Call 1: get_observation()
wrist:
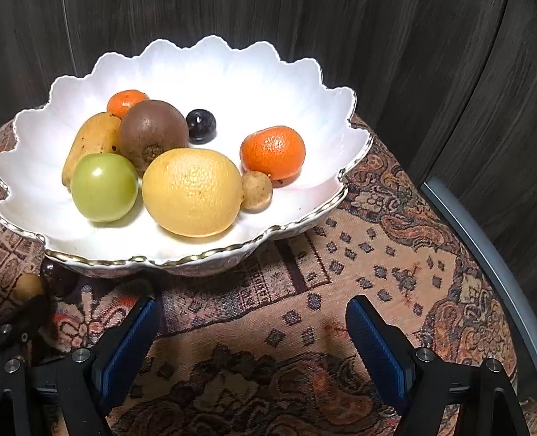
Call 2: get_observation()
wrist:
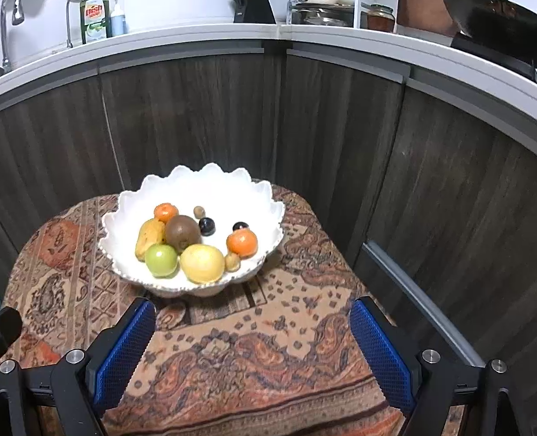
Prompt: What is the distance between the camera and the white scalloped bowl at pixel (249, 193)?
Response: 47.4 cm.

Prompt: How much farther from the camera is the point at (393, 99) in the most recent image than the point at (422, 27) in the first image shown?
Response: 12.5 cm.

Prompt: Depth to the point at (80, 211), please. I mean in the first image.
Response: 14.6 cm.

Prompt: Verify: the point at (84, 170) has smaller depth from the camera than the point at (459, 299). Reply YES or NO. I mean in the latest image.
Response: NO.

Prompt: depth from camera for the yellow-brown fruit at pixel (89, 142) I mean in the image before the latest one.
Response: 16.8 cm.

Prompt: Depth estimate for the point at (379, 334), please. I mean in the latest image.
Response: 8.6 cm.

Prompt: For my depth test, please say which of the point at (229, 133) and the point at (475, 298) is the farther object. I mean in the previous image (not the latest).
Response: The point at (229, 133).

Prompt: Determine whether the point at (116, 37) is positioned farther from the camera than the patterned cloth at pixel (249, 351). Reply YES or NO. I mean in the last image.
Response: YES.

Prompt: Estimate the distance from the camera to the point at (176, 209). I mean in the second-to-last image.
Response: 13.8 cm.

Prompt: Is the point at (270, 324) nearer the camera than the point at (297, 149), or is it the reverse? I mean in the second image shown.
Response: The point at (270, 324).

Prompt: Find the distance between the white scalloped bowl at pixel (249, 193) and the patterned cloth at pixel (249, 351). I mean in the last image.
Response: 26.9 cm.

